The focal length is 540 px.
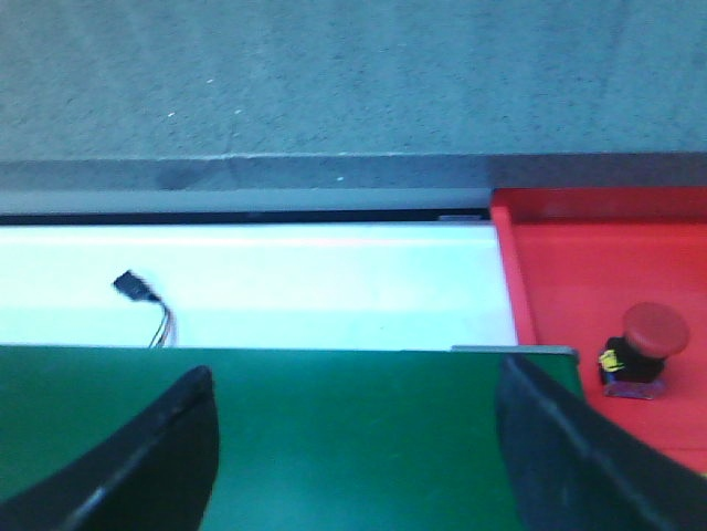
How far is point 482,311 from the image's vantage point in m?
0.445

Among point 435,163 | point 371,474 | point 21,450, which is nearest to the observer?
point 371,474

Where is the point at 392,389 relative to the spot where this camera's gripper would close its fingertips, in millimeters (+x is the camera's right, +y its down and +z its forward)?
(23, 52, 217)

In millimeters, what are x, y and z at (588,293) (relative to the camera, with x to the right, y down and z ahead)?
(193, 33, 444)

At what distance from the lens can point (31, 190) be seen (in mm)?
487

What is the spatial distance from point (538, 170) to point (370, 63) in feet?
0.617

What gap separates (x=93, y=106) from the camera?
49.5 centimetres

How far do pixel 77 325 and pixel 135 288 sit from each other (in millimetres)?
55

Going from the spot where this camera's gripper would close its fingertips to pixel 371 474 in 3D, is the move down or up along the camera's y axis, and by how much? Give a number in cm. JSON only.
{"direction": "down", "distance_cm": 9.1}

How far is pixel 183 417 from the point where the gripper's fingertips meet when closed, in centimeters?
4.0

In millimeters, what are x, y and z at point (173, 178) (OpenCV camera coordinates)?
(-150, -63, 465)

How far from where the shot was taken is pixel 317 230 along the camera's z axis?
0.515 metres

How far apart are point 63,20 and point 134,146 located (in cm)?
24.7

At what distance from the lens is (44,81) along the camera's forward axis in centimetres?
52.4

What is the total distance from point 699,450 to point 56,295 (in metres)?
0.512

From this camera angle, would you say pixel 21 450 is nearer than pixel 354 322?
Yes

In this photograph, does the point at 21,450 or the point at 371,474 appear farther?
the point at 21,450

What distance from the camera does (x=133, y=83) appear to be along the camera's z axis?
51.3cm

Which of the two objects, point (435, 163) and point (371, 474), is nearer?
point (371, 474)

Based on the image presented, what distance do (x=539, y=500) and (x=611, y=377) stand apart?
1.045 feet

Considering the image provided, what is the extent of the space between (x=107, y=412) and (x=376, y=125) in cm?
29.2

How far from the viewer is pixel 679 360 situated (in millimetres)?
403

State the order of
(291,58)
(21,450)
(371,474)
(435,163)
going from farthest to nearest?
(291,58)
(435,163)
(21,450)
(371,474)

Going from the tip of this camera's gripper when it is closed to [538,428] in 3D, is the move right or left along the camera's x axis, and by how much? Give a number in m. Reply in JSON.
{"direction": "right", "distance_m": 0.028}

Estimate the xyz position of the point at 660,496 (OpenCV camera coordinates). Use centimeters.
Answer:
(3.6, 2.9, 6.4)

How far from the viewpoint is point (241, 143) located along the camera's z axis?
0.453 meters

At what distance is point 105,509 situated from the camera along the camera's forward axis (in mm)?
66
